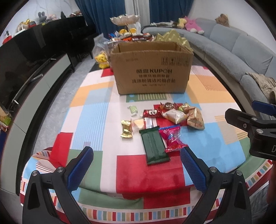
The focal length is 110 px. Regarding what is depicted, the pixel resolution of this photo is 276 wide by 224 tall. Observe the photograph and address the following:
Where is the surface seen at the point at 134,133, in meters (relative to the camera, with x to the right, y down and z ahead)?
(-0.007, 0.043, 0.270)

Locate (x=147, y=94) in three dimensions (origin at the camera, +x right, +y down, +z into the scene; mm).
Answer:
(35, -75, 352)

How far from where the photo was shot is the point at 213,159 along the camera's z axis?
0.20m

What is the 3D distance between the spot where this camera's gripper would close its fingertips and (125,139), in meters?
0.14

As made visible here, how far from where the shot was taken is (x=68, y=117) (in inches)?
12.79

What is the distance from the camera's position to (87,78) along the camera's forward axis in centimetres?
46.9

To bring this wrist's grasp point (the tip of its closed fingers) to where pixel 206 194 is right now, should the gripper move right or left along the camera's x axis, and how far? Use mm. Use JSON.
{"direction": "right", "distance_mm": 43}

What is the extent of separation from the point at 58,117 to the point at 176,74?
1.14 metres

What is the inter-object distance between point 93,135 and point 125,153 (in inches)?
4.17

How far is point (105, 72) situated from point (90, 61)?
5.276ft

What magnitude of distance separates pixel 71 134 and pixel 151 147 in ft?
0.80

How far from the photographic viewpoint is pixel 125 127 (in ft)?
0.90

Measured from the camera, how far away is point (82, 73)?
4.593ft

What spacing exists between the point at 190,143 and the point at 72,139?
1.072 feet

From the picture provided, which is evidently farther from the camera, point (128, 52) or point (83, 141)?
point (83, 141)

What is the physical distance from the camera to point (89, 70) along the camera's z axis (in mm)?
1423

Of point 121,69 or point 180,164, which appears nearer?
point 180,164

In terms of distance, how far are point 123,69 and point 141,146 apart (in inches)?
8.34

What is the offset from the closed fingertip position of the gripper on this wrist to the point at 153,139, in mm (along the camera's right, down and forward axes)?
(40, 17, 116)

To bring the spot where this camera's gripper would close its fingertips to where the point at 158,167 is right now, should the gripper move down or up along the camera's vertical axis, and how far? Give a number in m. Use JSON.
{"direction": "down", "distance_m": 0.076}

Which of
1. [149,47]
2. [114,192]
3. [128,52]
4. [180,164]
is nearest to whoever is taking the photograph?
[114,192]

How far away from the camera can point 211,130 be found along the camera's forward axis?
250 mm

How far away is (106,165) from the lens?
22.5 centimetres

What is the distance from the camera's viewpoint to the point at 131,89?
333 mm

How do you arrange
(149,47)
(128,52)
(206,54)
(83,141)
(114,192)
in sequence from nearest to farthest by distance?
(114,192), (128,52), (83,141), (149,47), (206,54)

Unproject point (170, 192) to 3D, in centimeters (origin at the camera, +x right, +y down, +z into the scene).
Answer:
(8.0, 17.7, 19.4)

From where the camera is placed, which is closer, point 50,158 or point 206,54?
point 50,158
